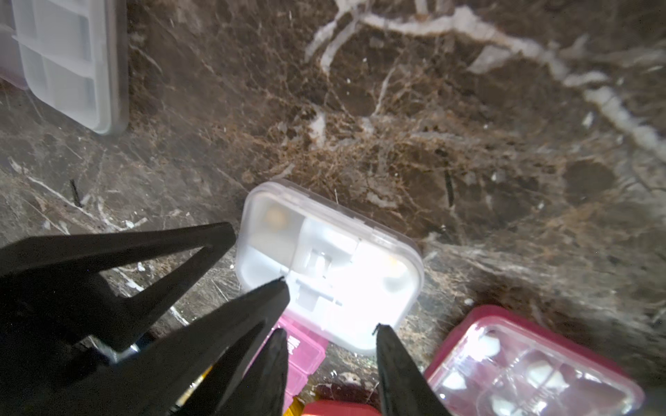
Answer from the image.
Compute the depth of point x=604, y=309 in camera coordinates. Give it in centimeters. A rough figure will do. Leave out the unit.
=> 10
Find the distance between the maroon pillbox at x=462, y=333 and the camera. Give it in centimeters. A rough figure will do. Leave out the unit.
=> 11
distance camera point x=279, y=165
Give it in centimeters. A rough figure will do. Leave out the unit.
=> 13
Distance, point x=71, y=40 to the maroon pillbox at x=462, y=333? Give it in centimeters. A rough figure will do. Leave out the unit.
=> 25
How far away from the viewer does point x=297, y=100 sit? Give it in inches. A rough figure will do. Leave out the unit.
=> 5
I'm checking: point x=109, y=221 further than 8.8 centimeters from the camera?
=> yes
